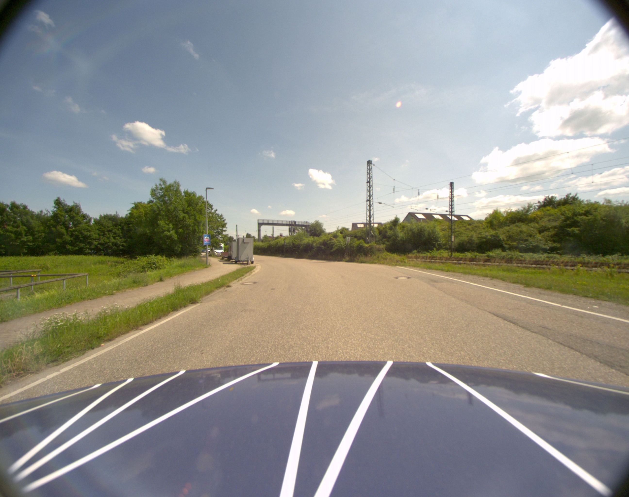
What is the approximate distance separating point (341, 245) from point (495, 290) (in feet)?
53.7

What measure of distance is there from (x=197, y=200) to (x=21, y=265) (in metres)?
17.0

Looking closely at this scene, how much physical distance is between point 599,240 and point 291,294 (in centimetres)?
3311

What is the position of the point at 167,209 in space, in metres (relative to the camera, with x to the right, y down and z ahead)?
(-16.88, -4.71, 25.18)

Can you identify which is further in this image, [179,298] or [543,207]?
[543,207]

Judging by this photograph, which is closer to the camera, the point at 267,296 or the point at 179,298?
the point at 179,298

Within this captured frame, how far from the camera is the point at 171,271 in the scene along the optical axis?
1527 centimetres

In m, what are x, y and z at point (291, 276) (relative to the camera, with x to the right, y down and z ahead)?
(-1.46, 1.51, 13.35)

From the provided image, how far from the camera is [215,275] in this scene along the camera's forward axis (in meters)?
14.2

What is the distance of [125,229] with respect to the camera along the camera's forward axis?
4486cm

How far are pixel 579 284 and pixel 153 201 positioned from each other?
34814 mm

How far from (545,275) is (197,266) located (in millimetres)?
22722

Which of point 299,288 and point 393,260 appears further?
point 393,260

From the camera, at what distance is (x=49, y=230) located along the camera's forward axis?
35089 millimetres

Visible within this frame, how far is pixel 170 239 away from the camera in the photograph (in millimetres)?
26826

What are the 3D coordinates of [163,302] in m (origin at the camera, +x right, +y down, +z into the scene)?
(-4.34, 1.47, 6.29)

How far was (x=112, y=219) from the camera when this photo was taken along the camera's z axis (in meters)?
44.8

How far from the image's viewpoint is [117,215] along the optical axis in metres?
45.1

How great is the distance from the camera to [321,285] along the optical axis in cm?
981

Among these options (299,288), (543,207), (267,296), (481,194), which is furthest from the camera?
(543,207)

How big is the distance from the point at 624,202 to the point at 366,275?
121 ft

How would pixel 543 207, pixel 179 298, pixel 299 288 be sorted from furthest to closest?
pixel 543 207, pixel 299 288, pixel 179 298

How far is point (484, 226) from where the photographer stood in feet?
117
